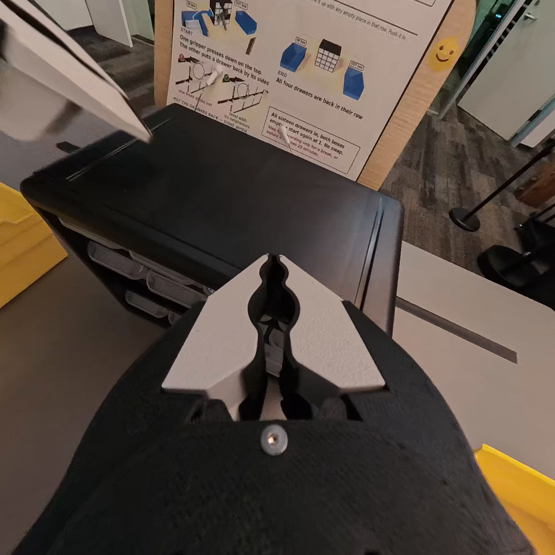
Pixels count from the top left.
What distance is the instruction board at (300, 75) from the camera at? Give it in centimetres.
26.8cm
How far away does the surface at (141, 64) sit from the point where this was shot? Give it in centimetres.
224.5cm
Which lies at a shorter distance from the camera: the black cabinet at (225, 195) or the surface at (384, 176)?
the black cabinet at (225, 195)
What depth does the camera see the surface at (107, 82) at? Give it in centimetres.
14.0cm
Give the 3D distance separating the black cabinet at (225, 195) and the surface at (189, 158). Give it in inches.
2.0in
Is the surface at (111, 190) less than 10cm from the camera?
nope
